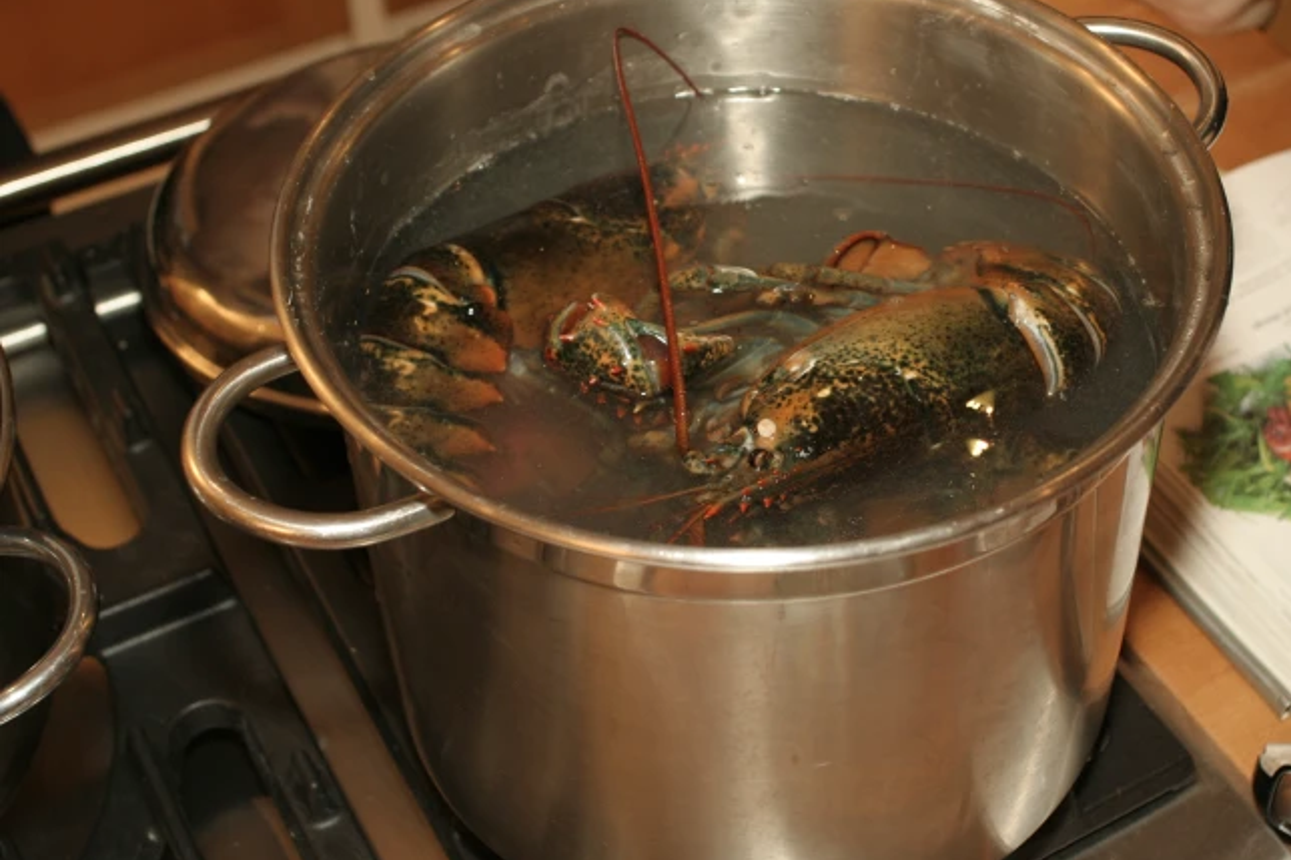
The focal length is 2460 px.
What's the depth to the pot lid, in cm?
88.3 cm

